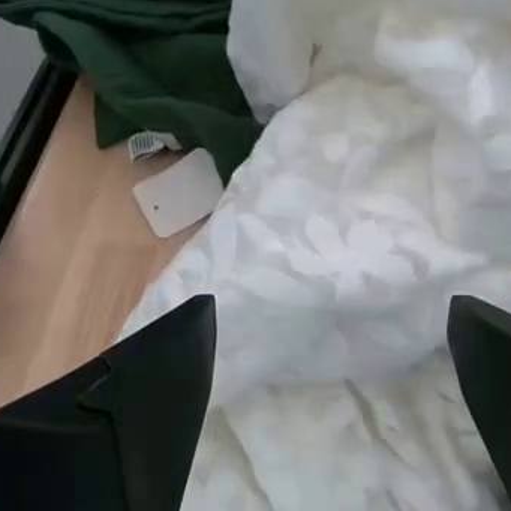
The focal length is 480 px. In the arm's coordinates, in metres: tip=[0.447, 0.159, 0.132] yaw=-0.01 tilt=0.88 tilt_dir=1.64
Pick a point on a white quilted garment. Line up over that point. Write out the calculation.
White quilted garment: at (441, 197)
Spot straight below the gripper: (337, 398)
Offset right in the image ≈ 0.035 m
Offset up in the image ≈ 0.046 m
Image right, in the arm's axes = (cos(yaw), sin(yaw)) = (cos(-0.01), sin(-0.01)) = (1.000, -0.010)
Image up, in the arm's axes = (-sin(yaw), cos(yaw)) = (0.010, 1.000)
Move = offset right × image right + offset up × image up = 0.035 × (1.000, -0.010) + 0.046 × (0.010, 1.000) = (0.035, 0.046) m
Goal = tip + move = (0.447, 0.159) + (0.035, 0.046) = (0.482, 0.205) m
Length of the move = √(0.035² + 0.046²) = 0.058 m
Lined up already (within 0.02 m)? 0.058 ≥ 0.02, so no
